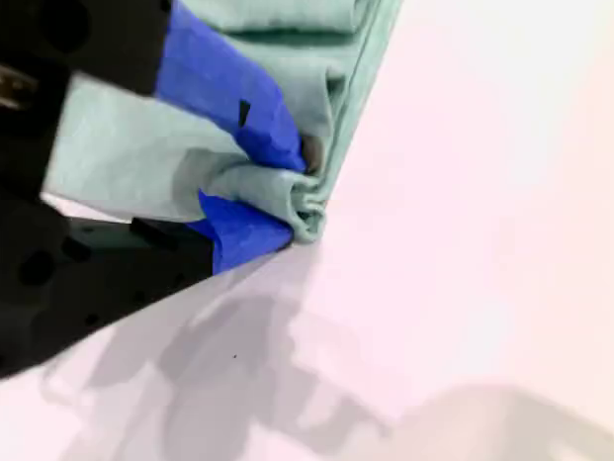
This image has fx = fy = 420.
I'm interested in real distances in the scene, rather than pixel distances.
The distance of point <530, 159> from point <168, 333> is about 14.2 cm.
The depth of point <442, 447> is 11.6 cm.
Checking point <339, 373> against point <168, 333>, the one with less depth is point <339, 373>.
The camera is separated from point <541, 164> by 12.1 cm.
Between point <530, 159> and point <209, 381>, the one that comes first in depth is point <530, 159>.
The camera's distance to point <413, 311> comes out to 12.8 cm.
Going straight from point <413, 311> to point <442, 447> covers 3.9 cm.
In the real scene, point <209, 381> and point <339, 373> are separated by 4.9 cm, point to point.
